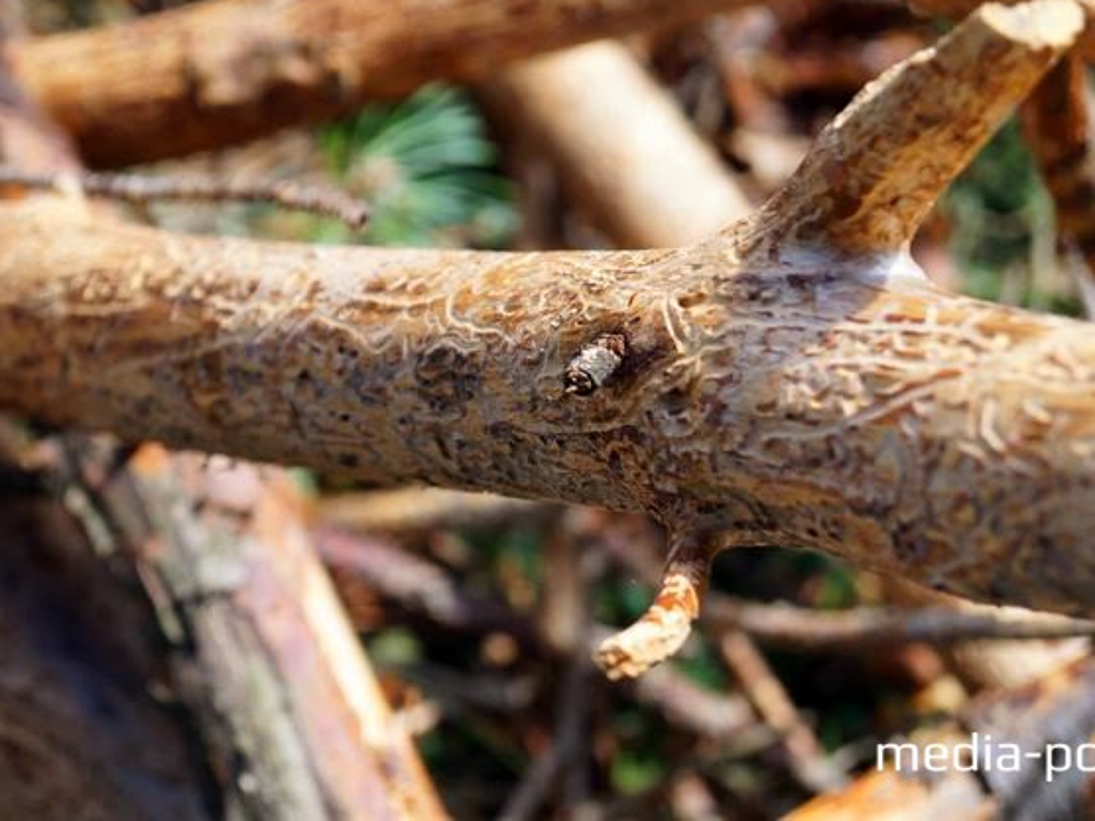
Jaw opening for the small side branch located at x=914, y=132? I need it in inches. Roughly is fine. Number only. 1
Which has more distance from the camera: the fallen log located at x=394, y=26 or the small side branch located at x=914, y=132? fallen log
